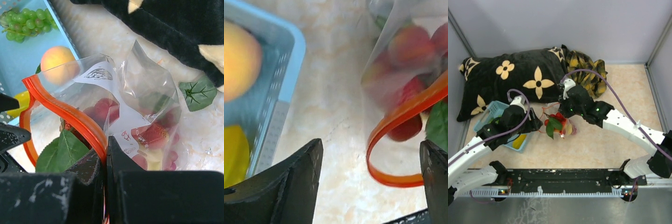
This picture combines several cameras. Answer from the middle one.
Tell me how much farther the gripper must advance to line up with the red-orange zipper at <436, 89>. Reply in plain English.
The axial distance from the jaws to the red-orange zipper at <436, 89> is 1.0 cm.
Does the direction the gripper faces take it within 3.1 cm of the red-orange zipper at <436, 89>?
no
